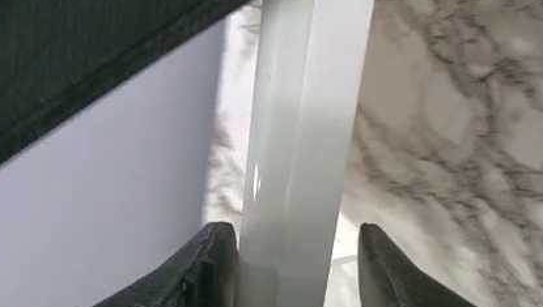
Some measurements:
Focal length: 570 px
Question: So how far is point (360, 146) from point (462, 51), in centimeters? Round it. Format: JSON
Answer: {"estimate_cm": 8}

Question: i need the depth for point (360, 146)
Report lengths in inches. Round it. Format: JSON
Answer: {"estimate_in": 12}

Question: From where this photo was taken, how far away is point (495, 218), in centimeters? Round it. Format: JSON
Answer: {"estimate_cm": 21}

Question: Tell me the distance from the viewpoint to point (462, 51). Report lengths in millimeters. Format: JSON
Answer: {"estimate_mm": 227}

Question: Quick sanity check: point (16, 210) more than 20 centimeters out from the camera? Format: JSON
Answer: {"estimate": true}

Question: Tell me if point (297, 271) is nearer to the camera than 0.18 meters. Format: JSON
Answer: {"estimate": true}

